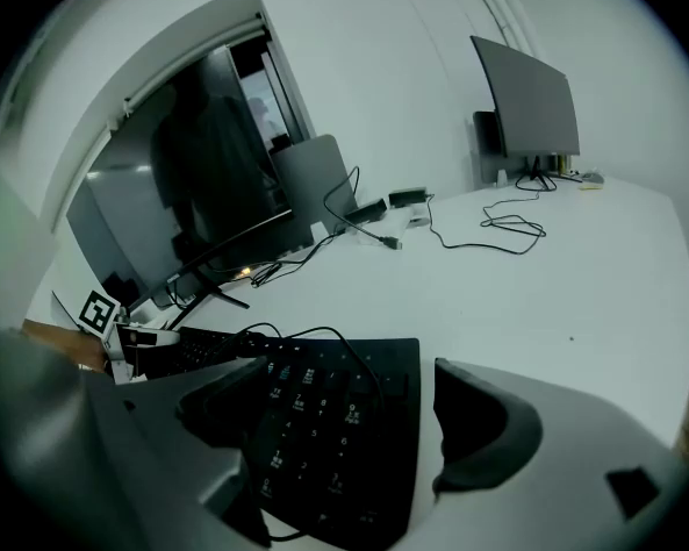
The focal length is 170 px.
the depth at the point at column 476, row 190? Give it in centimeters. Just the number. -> 53.9
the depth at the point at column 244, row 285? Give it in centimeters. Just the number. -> 40.4
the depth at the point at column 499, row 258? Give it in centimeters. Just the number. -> 18.0
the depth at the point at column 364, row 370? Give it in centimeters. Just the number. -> 10.6
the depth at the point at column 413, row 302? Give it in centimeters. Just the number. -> 17.9
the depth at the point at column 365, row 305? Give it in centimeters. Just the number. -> 20.1
